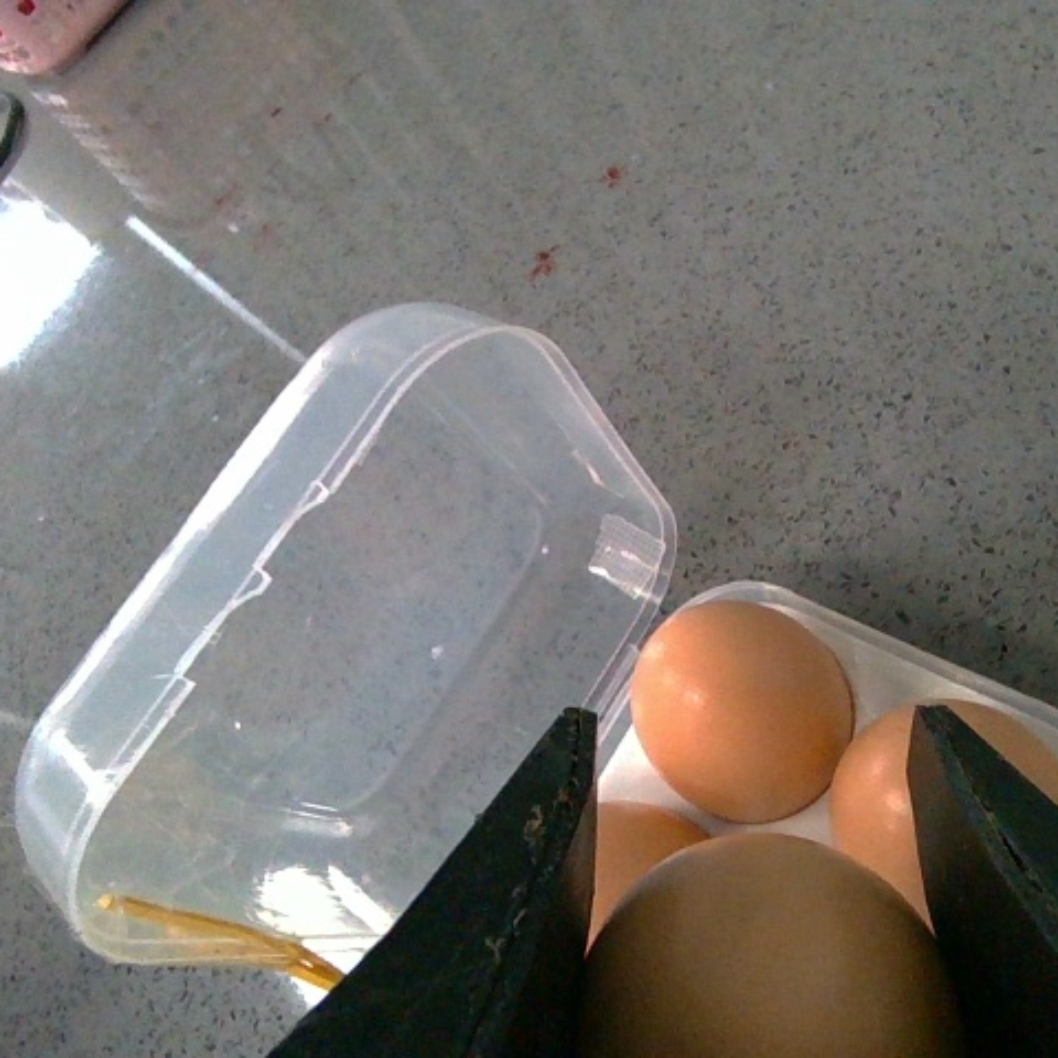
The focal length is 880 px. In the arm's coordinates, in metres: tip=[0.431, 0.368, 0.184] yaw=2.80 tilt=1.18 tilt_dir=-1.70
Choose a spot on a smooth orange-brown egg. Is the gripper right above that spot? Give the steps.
Smooth orange-brown egg: at (770, 951)
Going straight down, the gripper lands at: (846, 842)
Error right in the picture ≈ 0.007 m (measured parallel to the ground, though from here the point appears left of the landing spot)
Error up in the picture ≈ -0.025 m
Picture right, in the arm's axes = (cos(yaw), sin(yaw)) = (cos(2.80), sin(2.80)) = (-0.942, 0.335)
Picture up, in the arm's axes = (-sin(yaw), cos(yaw)) = (-0.335, -0.942)
Move = error right · picture right + error up · picture up = 0.007 · (-0.942, 0.335) + (-0.025) · (-0.335, -0.942) = (0.002, 0.026) m
Target = tip + move = (0.431, 0.368) + (0.002, 0.026) = (0.433, 0.394) m
Distance to move = √(0.002² + 0.026²) = 0.026 m
Lined up (within 0.02 m)? 0.026 ≥ 0.02, so no
